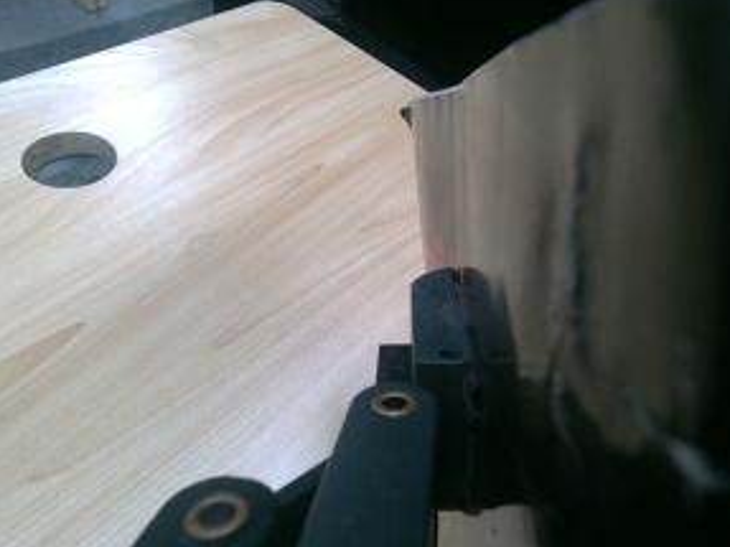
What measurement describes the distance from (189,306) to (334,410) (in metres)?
0.094

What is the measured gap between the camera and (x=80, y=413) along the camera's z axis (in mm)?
252

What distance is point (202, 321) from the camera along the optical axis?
29.1 cm

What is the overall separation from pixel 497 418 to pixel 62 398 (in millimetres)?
234

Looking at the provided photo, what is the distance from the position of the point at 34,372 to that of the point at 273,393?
0.106 metres

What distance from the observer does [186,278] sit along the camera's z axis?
1.005 ft

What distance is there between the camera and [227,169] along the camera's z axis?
0.364m

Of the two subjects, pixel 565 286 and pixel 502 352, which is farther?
pixel 502 352

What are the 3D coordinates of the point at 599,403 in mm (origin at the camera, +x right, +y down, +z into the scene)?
(25, 14, 56)

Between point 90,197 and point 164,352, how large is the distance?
0.114 m

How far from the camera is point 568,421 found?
0.207ft

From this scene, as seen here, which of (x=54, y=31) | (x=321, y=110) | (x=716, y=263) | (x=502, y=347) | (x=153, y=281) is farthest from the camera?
(x=54, y=31)

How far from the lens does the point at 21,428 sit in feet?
0.803

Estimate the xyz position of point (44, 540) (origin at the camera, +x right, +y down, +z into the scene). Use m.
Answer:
(-0.122, 0.103, 0.219)

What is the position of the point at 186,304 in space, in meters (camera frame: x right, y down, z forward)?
(-0.092, 0.016, 0.296)

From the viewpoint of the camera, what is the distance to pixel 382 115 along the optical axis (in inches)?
16.92

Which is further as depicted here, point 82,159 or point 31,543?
point 82,159

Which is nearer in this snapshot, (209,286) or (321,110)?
(209,286)

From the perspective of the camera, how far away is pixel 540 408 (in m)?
0.070

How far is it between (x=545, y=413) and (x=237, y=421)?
0.704ft

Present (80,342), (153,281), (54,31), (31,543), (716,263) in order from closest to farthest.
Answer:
(716,263), (31,543), (80,342), (153,281), (54,31)

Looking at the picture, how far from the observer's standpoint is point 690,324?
0.138 feet

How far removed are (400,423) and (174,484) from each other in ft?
0.666
